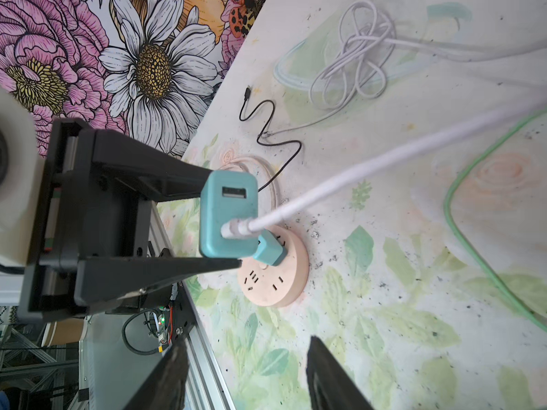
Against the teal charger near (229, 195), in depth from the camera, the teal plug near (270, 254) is farther.
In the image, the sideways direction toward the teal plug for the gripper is right.
